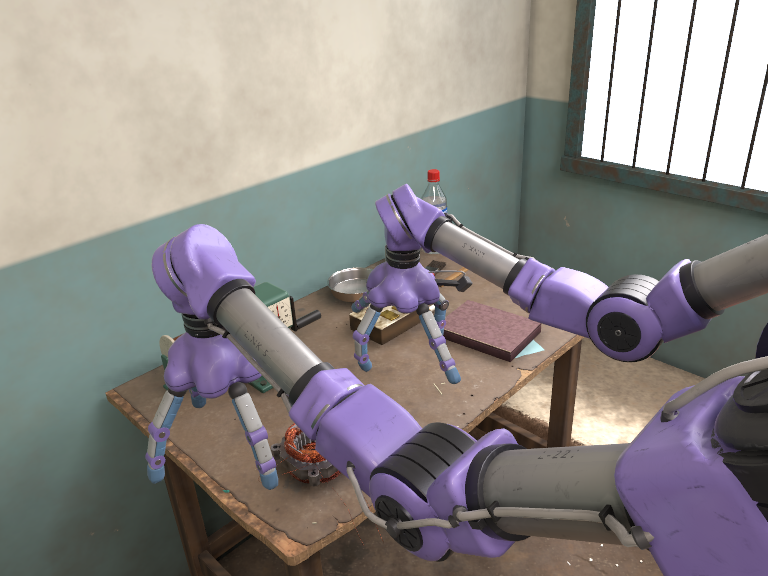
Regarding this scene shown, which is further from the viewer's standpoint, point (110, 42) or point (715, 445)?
point (110, 42)

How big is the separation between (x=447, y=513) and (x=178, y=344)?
1.482 feet

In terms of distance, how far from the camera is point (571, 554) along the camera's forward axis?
6.036 ft

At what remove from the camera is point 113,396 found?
1397 mm

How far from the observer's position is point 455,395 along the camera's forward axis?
4.396ft

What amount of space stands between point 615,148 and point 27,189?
5.531ft

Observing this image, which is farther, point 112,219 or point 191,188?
point 191,188

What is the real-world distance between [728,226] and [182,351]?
5.644 ft

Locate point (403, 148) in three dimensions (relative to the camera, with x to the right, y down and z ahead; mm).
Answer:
(57, -407, 1909)

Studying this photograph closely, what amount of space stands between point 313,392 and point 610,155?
5.728 feet

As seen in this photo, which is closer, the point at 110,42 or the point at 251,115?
the point at 110,42

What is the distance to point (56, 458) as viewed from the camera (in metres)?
1.420

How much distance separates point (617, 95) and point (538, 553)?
1393 millimetres

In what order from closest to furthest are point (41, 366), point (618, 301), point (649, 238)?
point (618, 301) < point (41, 366) < point (649, 238)

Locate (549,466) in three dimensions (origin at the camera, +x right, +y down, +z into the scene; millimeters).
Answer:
(117, 126, 462)

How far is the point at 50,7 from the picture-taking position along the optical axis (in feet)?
3.775

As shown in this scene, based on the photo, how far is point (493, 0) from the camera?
199.6 centimetres

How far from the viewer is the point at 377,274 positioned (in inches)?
45.30

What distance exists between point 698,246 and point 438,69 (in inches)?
38.31

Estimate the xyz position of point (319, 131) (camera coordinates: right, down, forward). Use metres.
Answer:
(-0.164, -0.399, 1.666)

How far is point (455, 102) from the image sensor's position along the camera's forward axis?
201.4 cm

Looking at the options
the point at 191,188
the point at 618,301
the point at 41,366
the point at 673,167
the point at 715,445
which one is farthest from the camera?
the point at 673,167

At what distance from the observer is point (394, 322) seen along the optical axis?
1.523 m
